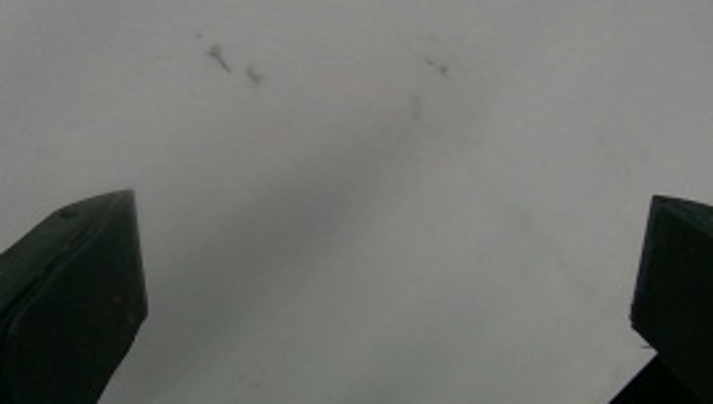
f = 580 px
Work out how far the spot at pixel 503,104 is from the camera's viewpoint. Roughly 199 mm
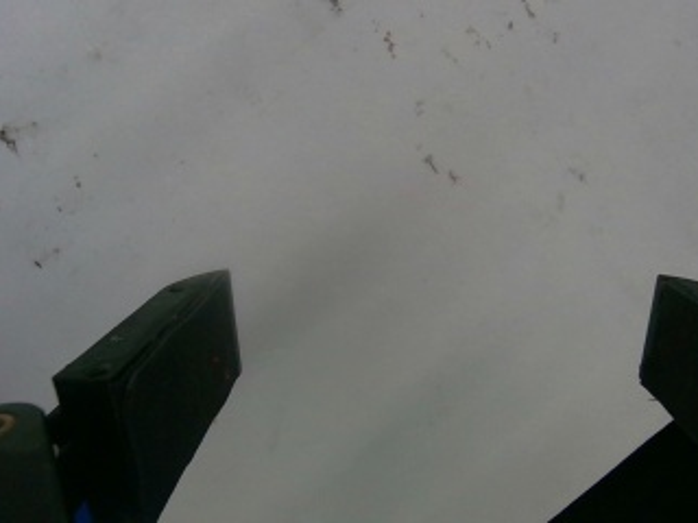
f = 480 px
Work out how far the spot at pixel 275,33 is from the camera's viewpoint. Roughly 181 mm
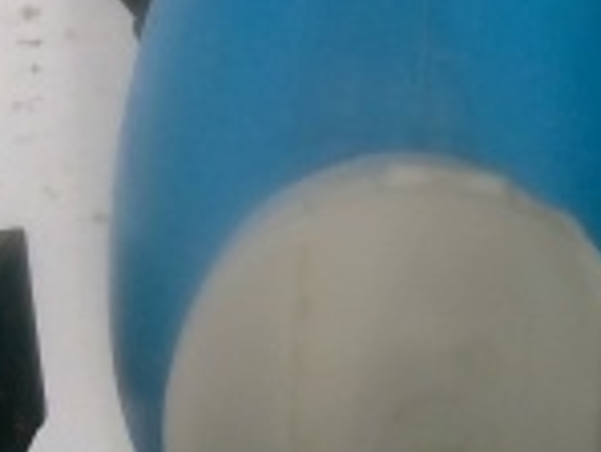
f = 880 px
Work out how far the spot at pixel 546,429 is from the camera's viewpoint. Roughly 74 mm
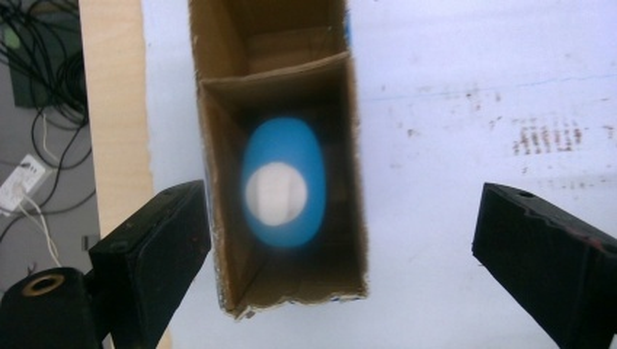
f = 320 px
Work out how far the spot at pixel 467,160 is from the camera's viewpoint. Roughly 371 mm
